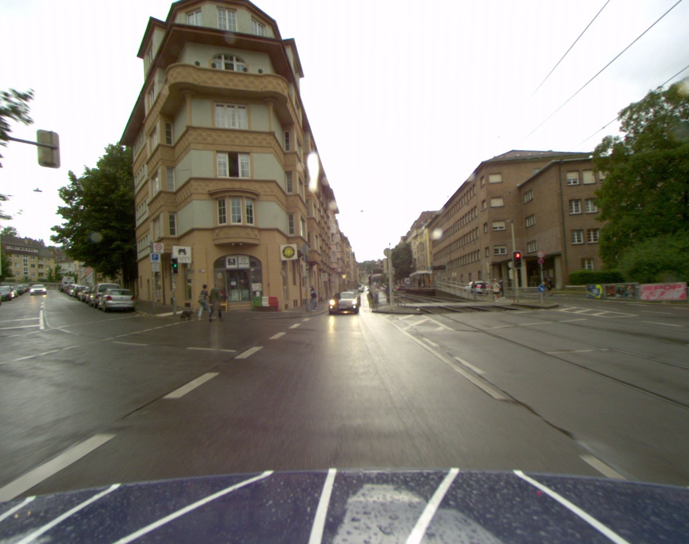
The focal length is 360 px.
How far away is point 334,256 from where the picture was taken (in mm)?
62739

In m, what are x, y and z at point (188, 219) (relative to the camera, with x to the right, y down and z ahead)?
(-10.08, -3.32, 23.04)

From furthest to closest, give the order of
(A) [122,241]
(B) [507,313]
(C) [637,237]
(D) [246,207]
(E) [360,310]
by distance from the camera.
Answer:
(A) [122,241]
(C) [637,237]
(E) [360,310]
(D) [246,207]
(B) [507,313]

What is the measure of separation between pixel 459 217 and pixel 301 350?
62.5 m

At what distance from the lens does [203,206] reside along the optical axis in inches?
878

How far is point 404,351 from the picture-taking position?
8.78 metres

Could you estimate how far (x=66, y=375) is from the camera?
7031 mm

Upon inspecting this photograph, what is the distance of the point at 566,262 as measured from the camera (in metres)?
41.2

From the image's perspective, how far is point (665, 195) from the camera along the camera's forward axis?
84.6ft

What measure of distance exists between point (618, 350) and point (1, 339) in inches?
706

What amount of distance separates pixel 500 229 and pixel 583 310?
120 feet

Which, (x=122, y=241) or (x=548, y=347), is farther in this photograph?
(x=122, y=241)

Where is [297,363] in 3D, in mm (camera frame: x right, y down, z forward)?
(-1058, 2040, 7906)

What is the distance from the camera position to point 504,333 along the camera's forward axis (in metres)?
11.0

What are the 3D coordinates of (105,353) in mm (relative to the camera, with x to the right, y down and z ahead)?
(-6368, 2180, 9283)

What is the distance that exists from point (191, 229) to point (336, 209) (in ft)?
182

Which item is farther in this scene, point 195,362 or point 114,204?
point 114,204

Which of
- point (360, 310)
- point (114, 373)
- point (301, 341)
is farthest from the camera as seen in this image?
point (360, 310)

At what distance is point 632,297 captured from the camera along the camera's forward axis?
908 inches

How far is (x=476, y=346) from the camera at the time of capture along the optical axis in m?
9.15

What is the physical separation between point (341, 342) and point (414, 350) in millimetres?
2318

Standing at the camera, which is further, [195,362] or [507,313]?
[507,313]

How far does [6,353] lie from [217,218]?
14.1m
